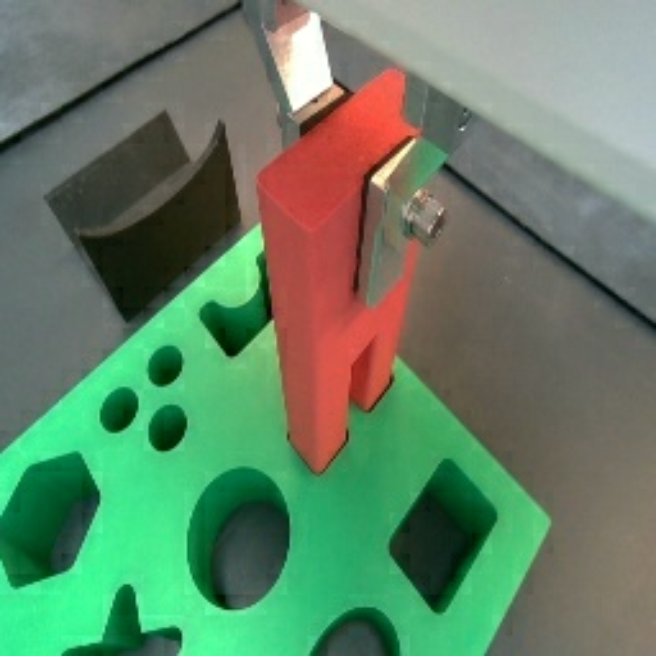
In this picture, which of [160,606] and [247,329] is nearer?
[160,606]

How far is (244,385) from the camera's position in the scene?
0.785 feet

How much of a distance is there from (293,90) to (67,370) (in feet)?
0.869

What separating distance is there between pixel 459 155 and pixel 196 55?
0.321 meters

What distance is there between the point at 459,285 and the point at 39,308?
345 mm

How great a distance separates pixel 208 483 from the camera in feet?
0.705

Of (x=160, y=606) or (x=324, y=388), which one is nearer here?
(x=324, y=388)

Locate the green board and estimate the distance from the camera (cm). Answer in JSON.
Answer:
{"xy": [526, 526], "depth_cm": 20.5}

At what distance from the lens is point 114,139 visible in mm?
411

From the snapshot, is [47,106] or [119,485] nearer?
[119,485]

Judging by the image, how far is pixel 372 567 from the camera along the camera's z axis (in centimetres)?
19.8

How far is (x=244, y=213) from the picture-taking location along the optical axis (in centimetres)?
36.8

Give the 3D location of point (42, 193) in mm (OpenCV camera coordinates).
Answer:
(-265, -98, 379)

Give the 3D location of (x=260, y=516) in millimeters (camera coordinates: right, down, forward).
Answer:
(-38, 88, 253)

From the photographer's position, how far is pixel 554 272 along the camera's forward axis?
340 millimetres

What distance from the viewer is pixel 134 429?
0.747ft

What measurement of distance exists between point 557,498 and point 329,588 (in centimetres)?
16.6

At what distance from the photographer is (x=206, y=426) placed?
0.750ft
